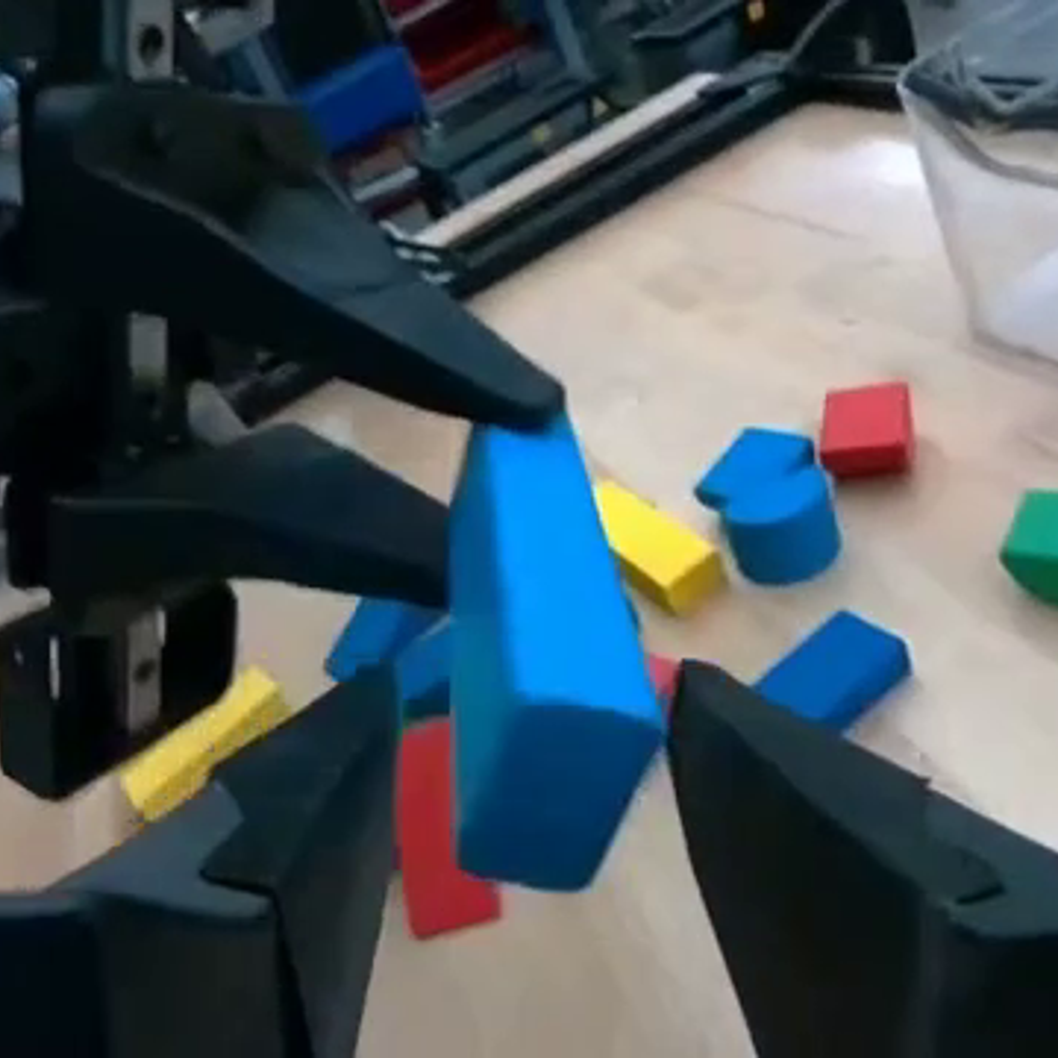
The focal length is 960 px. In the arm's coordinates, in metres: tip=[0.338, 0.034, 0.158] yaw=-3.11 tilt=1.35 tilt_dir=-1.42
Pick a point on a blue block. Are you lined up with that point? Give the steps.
Blue block: pixel (556, 718)
Spot straight below the gripper: (552, 695)
Offset right in the image: about 0.005 m
Offset up in the image: about -0.017 m
Image right, in the arm's axes = (cos(yaw), sin(yaw)) = (cos(-3.11), sin(-3.11)) = (-1.000, -0.032)
Image up, in the arm's axes = (-sin(yaw), cos(yaw)) = (0.032, -1.000)
Move = offset right * image right + offset up * image up = 0.005 * (-1.000, -0.032) + (-0.017) * (0.032, -1.000) = (-0.006, 0.017) m
Target = tip + move = (0.338, 0.034) + (-0.006, 0.017) = (0.332, 0.051) m
Distance to move = sqrt((-0.006)^2 + 0.017^2) = 0.018 m
Lined up (within 0.02 m)? 0.018 < 0.02, so yes
